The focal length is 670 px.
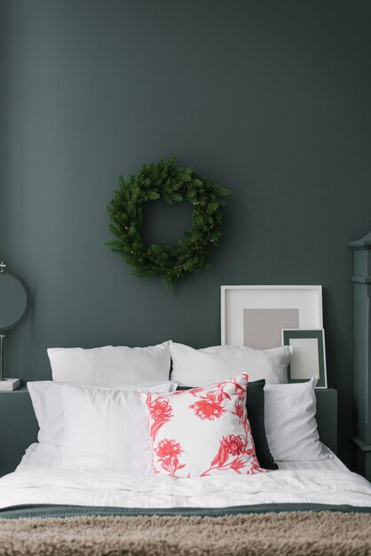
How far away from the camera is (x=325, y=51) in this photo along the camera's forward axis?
3629mm

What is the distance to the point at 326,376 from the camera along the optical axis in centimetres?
355

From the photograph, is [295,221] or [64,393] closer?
[64,393]

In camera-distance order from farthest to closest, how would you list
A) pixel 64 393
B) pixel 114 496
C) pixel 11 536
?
1. pixel 64 393
2. pixel 114 496
3. pixel 11 536

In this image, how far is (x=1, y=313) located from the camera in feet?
11.2

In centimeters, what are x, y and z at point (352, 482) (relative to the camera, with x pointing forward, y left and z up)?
(260, -65, -79)

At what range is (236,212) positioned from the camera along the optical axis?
3.61 meters

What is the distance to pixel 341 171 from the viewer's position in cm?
365

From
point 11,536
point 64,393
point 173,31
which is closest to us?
point 11,536

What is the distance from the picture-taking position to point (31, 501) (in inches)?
93.0

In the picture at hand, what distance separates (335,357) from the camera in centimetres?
366

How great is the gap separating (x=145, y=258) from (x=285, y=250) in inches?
30.5

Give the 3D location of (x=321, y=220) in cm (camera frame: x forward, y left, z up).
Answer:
(365, -74, 31)

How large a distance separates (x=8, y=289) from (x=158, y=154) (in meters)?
1.05

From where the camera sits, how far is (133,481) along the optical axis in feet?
8.31

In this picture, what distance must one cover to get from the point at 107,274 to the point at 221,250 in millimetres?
620

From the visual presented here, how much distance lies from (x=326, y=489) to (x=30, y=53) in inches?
102

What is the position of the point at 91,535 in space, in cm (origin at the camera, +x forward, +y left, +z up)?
(199, 28, -76)

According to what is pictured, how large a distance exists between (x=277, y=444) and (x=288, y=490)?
55cm

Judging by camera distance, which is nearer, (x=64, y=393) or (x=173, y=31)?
(x=64, y=393)

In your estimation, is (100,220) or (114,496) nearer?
(114,496)

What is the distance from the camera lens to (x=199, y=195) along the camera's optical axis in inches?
137

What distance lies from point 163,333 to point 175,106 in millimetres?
1214
